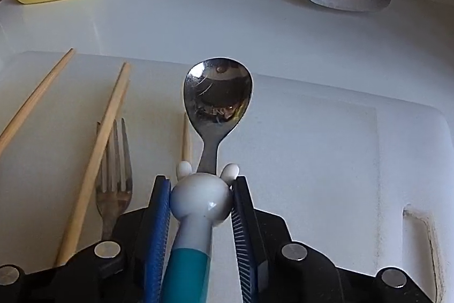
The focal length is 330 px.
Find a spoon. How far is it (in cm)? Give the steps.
Pixel: (217, 87)
Opposite edges: (183, 100), (236, 125)
Size in pixels = sqrt((236 - 183)^2 + (125 - 100)^2) = 59 px
True size ≈ 2.9 cm
Distance = focal length * true size / size in pixels = 330 * 2.9 / 59 = 16.2 cm
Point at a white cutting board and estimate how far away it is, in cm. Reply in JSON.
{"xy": [338, 162], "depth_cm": 18.2}
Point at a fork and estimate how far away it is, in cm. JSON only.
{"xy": [112, 178], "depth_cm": 18.7}
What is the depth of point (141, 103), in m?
0.232
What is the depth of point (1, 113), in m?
0.244
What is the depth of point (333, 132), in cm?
19.8
